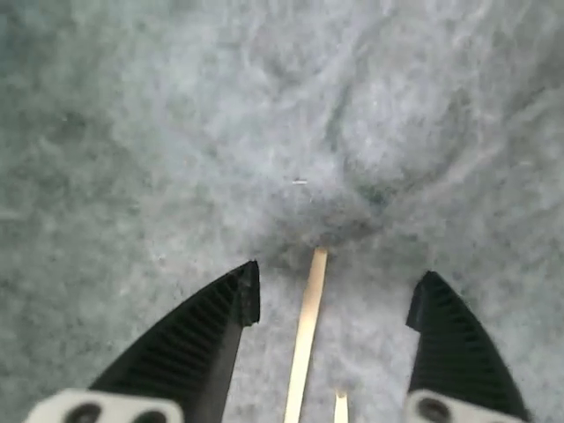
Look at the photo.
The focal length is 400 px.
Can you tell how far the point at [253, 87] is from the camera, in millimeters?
~116 millimeters
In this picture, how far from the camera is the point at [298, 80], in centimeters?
~12 centimeters
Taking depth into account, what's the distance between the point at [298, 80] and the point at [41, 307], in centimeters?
~13 centimeters
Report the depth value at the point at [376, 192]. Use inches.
~5 inches
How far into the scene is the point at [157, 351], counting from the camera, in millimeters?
~89 millimeters
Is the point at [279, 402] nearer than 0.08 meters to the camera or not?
nope
